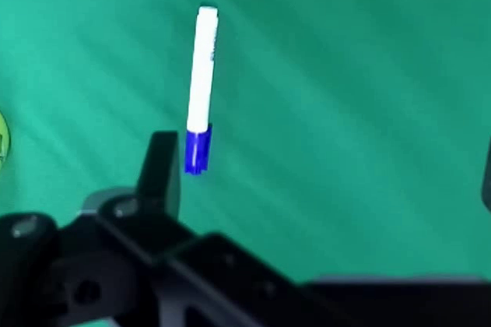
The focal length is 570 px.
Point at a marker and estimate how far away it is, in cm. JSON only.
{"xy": [207, 21], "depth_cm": 41.5}
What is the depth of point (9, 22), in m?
0.402
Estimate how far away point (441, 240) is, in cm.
51.7
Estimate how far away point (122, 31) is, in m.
0.415
